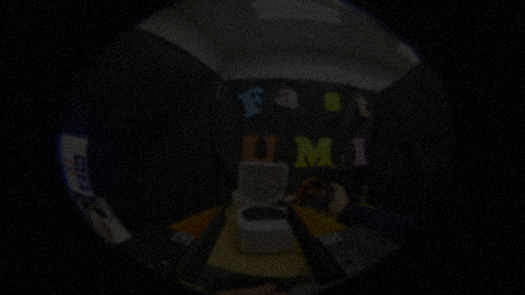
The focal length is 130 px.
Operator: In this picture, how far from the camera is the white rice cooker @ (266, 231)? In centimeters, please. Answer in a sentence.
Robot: The picture puts the white rice cooker @ (266, 231) at a depth of 33.0 cm.
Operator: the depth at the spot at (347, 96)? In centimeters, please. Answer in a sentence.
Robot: Along the camera's viewing axis, the spot at (347, 96) is 105.7 cm out.
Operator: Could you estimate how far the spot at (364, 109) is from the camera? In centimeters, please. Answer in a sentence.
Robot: Along the camera's viewing axis, the spot at (364, 109) is 99.7 cm out.
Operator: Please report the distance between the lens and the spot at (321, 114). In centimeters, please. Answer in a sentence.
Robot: The spot at (321, 114) is at a depth of 108.0 cm.
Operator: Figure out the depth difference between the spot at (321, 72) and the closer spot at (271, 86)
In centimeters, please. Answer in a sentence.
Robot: Subtracting the depth of the spot at (271, 86) from that of the spot at (321, 72) gives 23.5 cm.
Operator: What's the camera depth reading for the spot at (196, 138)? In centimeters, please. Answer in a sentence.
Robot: The spot at (196, 138) lies at roughly 91.2 cm from the camera.
